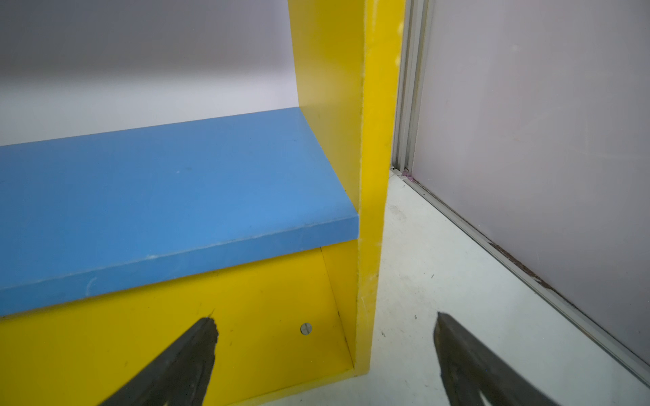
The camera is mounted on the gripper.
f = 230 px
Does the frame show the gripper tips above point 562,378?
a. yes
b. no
a
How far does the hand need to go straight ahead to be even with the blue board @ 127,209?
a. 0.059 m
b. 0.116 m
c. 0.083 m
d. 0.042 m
d
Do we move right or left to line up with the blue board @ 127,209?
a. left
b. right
a
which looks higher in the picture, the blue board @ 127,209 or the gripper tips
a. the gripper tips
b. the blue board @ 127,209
b
